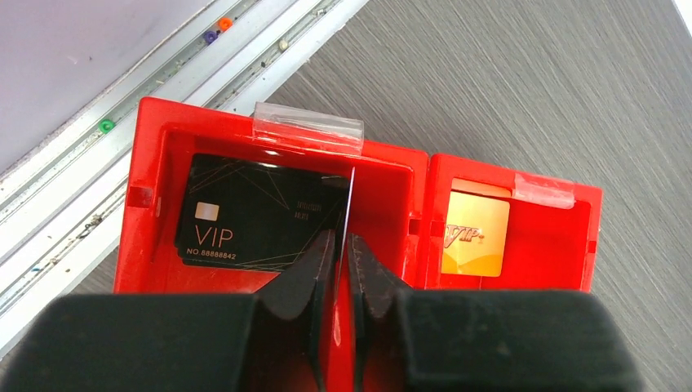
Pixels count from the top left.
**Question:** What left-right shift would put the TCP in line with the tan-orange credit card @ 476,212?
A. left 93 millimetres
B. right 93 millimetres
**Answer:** B

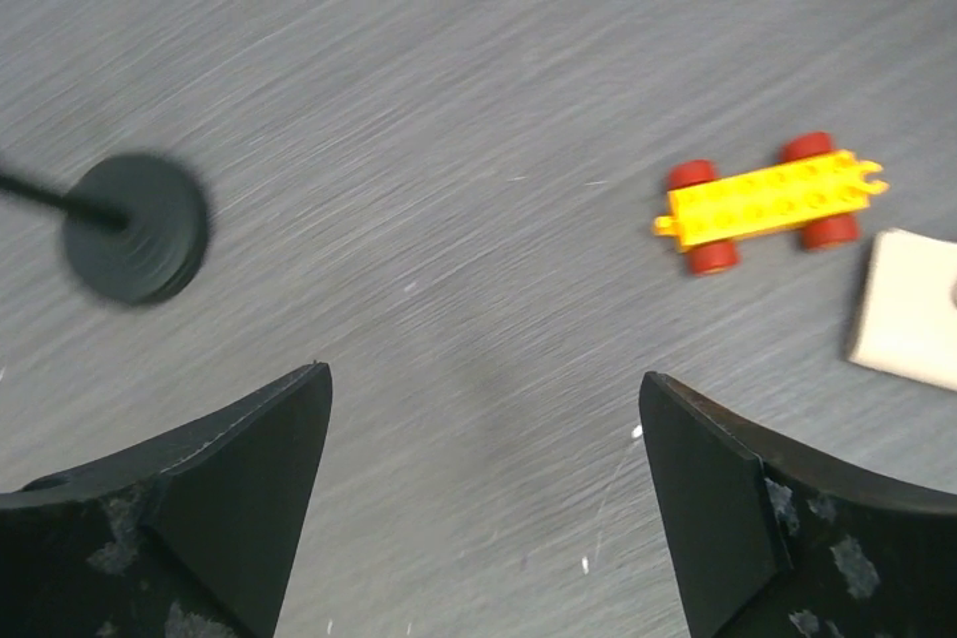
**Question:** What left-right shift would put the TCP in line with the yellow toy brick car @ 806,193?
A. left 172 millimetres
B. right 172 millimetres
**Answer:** B

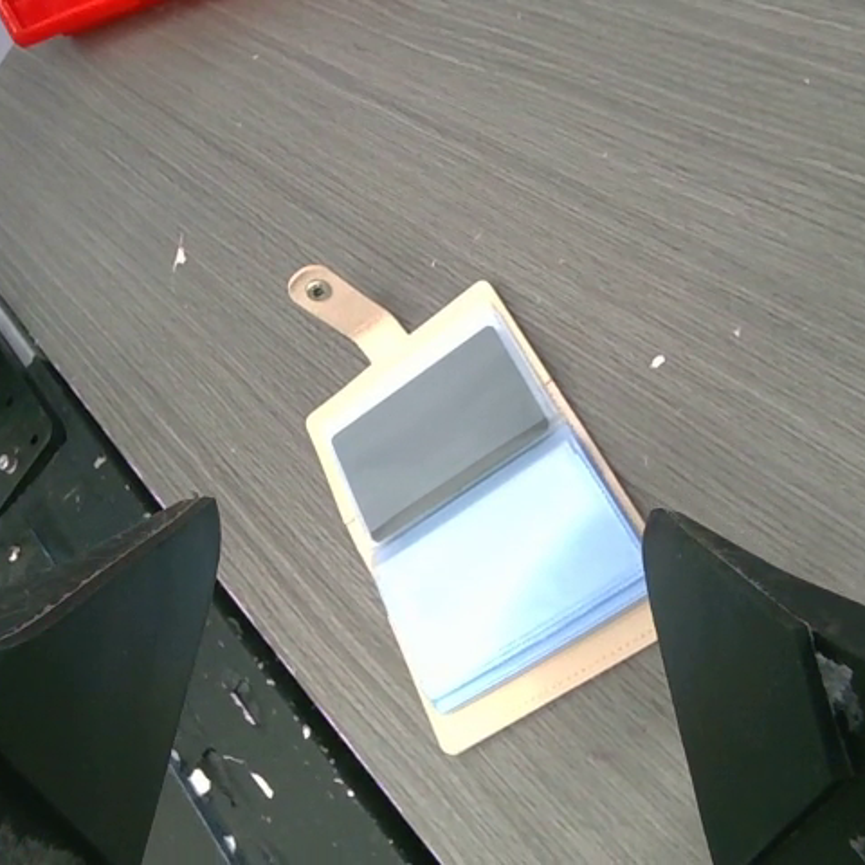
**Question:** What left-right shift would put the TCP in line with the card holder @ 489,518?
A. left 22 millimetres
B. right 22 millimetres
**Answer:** B

